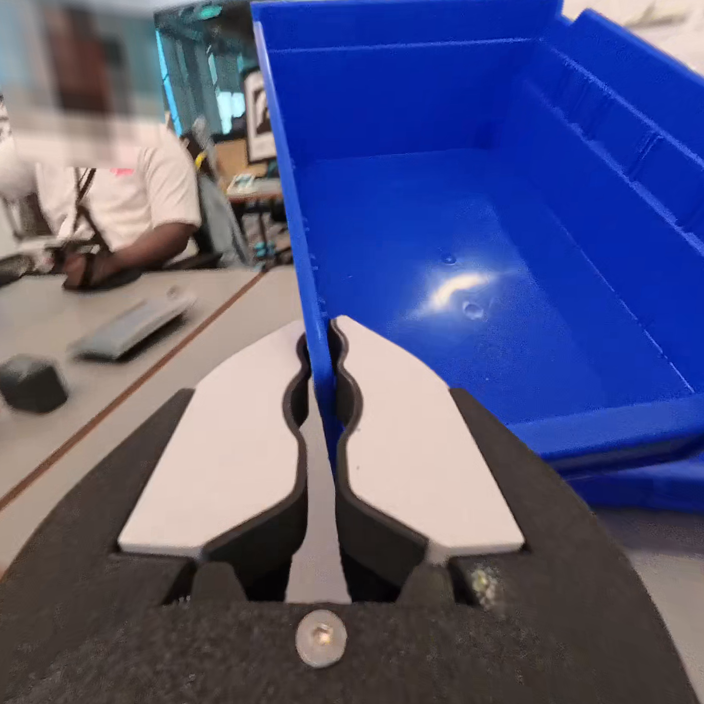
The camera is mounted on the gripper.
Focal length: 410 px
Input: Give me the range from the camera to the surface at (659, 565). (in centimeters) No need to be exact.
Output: About 29 cm
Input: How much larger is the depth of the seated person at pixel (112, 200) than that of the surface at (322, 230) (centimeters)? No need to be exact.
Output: About 89 cm
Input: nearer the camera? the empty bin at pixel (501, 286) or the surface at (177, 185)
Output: The empty bin at pixel (501, 286)
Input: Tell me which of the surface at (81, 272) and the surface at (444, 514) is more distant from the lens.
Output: The surface at (81, 272)
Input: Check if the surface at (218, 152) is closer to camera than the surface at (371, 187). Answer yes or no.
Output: No
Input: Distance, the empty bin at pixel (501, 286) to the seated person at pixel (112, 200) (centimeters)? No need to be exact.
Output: About 128 cm
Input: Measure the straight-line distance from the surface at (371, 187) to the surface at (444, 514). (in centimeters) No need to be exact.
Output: About 29 cm
